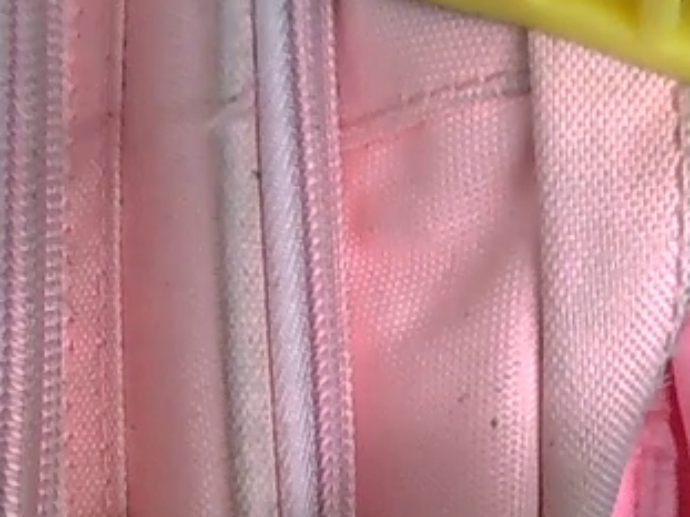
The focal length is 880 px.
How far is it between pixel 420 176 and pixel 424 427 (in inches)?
1.13

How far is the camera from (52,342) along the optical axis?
10.1 centimetres

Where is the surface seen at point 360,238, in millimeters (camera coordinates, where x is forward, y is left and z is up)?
(106, -2, 2)

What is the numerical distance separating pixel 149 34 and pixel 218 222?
0.86 inches

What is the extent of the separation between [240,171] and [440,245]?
23mm

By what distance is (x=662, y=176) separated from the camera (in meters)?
0.088

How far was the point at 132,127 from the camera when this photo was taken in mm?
104

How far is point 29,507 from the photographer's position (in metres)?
0.099

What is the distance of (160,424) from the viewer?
0.326ft

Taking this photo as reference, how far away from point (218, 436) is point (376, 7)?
0.050 meters

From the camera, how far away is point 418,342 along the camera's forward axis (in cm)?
10.1

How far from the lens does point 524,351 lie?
93mm

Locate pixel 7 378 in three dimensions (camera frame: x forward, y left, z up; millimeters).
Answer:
(99, 36, -13)

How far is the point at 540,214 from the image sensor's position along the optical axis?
93mm

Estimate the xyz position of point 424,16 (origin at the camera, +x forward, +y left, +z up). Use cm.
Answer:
(9.4, -0.9, 2.5)

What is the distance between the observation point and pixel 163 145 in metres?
0.101

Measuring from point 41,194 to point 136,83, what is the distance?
0.052 ft
